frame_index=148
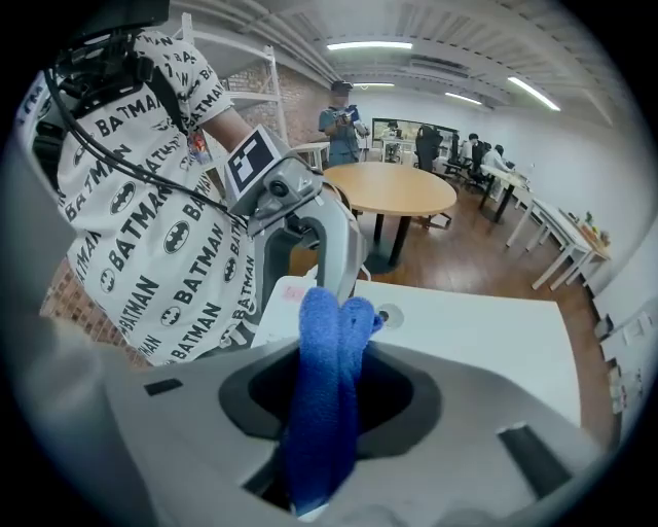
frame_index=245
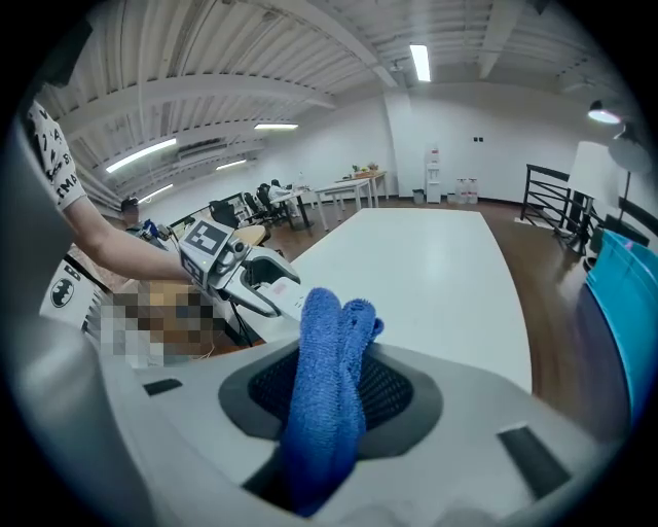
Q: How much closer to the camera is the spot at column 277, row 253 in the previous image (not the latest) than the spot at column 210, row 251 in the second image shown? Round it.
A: 3 cm.
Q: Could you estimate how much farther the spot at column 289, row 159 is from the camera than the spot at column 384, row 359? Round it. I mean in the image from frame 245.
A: 443 cm.
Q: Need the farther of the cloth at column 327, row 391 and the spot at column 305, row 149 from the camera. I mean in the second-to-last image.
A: The spot at column 305, row 149.
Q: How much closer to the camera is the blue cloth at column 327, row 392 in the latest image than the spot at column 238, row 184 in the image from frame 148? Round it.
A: 8 cm.
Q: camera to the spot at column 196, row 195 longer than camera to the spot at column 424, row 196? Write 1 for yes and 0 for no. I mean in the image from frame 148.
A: 0
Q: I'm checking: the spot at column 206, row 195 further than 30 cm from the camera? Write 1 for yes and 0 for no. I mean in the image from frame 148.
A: 0
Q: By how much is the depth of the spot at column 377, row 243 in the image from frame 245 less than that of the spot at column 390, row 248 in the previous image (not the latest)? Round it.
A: 107 cm.
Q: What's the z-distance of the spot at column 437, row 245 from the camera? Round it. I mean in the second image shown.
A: 40 cm.
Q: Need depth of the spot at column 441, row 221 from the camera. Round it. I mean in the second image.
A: 52 cm.
